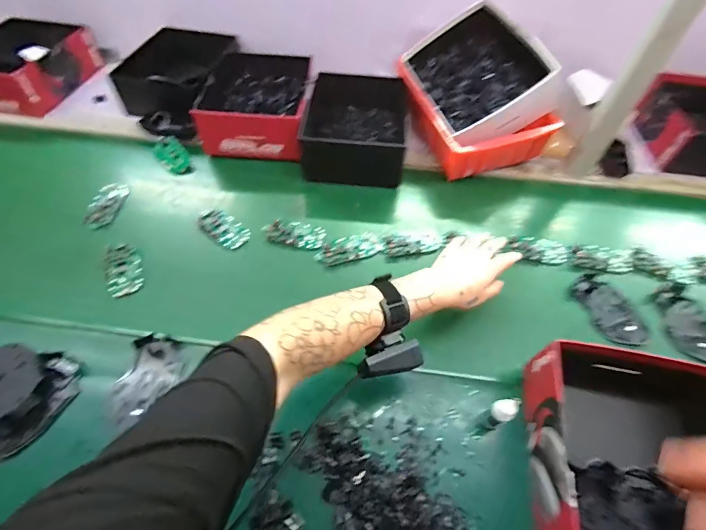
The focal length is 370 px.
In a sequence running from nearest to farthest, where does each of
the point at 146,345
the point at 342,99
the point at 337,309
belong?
the point at 337,309
the point at 146,345
the point at 342,99

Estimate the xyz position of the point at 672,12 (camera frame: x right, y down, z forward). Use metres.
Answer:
(0.421, -0.333, 0.485)

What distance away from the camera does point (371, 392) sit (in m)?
0.47

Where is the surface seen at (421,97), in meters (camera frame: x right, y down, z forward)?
(0.128, -0.313, 0.689)

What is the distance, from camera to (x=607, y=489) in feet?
1.32

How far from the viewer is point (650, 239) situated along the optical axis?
1107 mm

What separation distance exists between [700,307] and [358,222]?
1.764ft

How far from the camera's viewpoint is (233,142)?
0.69 metres

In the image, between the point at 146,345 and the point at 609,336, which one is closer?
the point at 146,345

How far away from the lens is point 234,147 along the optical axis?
700mm

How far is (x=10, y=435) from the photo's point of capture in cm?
42.2

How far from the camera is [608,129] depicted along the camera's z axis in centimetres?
61.9

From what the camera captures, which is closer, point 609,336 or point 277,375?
point 277,375

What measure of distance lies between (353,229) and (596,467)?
444 millimetres

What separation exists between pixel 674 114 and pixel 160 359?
3.246ft

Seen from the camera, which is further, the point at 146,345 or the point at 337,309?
the point at 146,345

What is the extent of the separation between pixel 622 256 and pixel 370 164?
0.44m

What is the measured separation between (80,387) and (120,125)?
57.5cm

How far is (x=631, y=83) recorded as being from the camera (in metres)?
0.56

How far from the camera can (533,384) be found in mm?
446

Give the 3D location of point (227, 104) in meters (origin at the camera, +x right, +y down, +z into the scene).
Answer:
(-0.259, -0.332, 0.762)

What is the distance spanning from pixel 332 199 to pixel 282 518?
47.5 cm

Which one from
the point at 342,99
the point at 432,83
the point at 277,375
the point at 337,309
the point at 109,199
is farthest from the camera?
the point at 342,99
